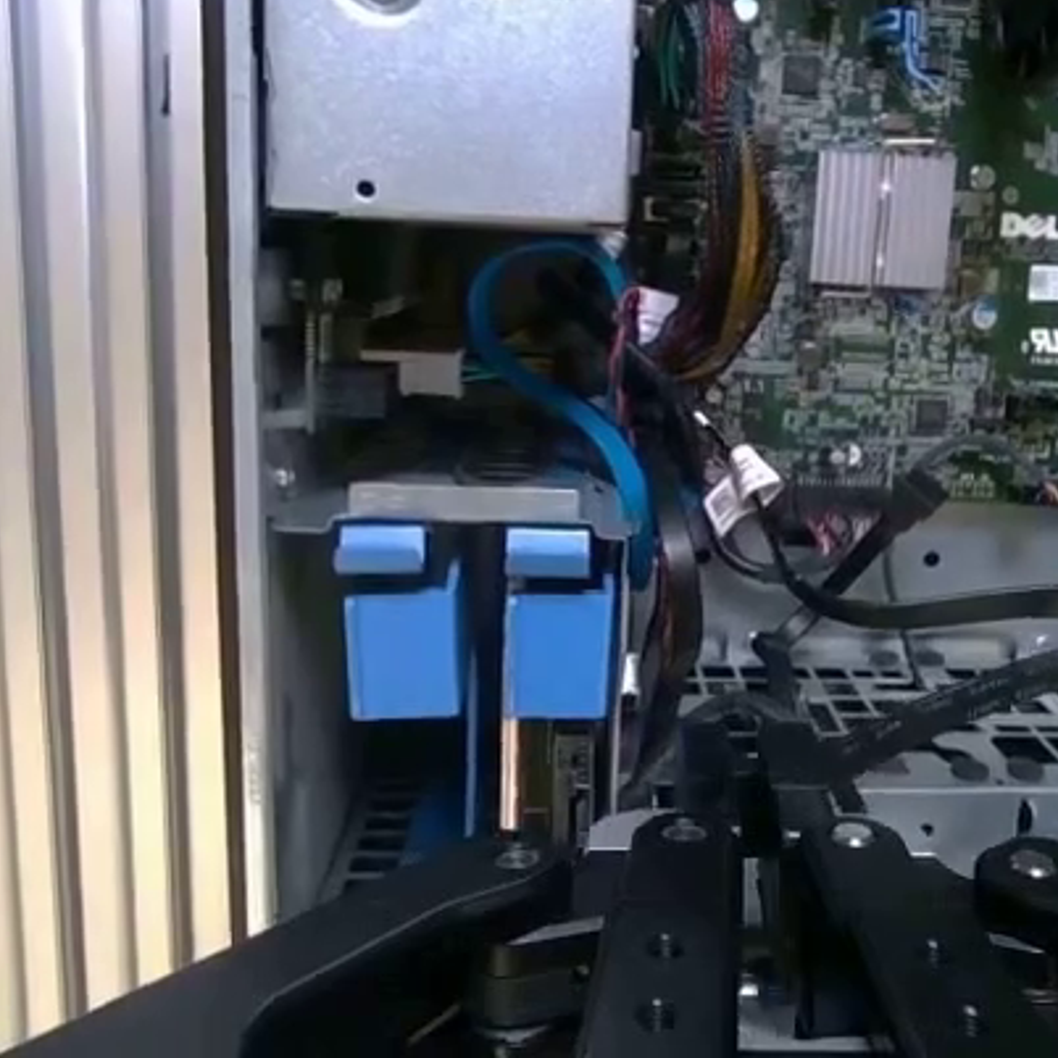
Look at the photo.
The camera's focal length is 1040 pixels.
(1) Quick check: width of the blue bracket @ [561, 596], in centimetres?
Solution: 2.1
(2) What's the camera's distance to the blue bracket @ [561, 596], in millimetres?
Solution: 204
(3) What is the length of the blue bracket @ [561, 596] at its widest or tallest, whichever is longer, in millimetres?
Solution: 40
